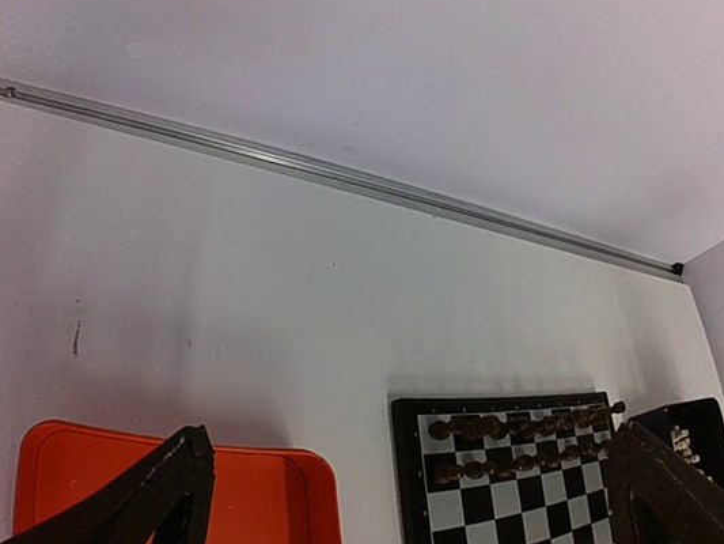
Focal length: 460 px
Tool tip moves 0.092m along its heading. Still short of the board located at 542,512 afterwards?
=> Yes.
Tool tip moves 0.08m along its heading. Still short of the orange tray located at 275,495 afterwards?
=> Yes.
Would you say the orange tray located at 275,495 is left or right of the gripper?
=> Left.
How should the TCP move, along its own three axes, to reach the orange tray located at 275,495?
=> Left by 0.093m / down by 0.194m / forward by 0.100m.
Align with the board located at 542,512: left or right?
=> Right.
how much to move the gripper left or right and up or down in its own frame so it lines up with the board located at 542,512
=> Right by 0.118m / down by 0.299m.
